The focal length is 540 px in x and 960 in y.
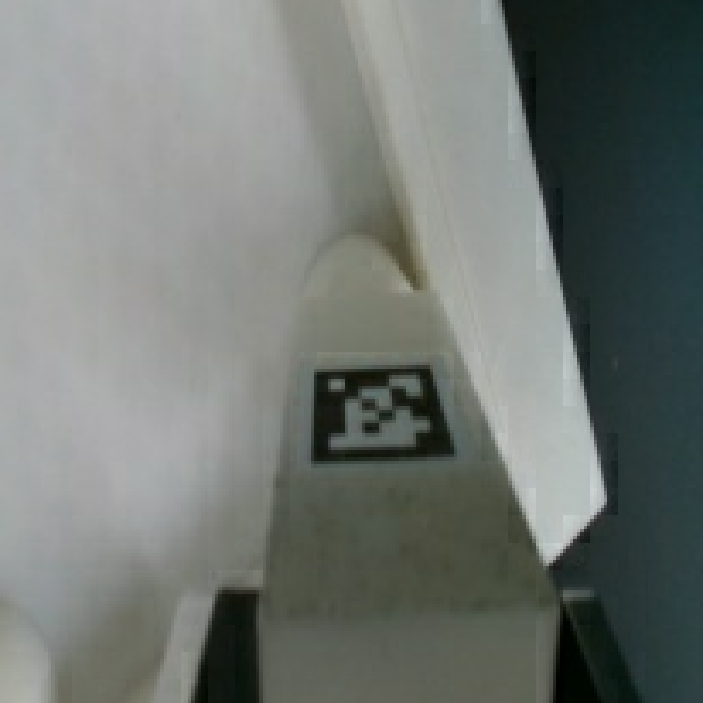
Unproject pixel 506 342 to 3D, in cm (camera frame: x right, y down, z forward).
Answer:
(3.6, -0.1, 12.6)

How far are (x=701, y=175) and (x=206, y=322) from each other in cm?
14.4

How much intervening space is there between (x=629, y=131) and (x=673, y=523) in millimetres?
75

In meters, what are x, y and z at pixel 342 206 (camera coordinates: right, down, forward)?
(-0.002, -0.022, 0.142)

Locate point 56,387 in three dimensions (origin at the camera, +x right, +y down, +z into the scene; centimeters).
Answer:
(-7.7, 0.5, 14.0)

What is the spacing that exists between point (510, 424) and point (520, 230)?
26mm

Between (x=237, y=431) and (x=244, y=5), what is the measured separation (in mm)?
63

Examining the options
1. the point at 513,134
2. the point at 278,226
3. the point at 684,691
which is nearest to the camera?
the point at 513,134

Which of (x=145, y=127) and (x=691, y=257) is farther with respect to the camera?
(x=691, y=257)

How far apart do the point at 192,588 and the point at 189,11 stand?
0.088m

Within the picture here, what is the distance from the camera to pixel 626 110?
0.152 metres

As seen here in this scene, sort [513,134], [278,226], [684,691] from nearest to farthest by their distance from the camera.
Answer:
[513,134], [278,226], [684,691]

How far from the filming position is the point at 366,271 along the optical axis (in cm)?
13.1

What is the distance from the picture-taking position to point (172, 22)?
0.426 ft

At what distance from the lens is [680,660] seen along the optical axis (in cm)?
18.5

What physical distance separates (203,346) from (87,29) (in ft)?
0.166

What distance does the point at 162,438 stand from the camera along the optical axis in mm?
146

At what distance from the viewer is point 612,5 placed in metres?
0.146

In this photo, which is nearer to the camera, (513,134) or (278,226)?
(513,134)

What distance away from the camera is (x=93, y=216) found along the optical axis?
13.5 cm

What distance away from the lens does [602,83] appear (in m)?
0.149

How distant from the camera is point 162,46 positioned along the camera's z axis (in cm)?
13.0

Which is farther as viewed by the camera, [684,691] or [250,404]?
[684,691]
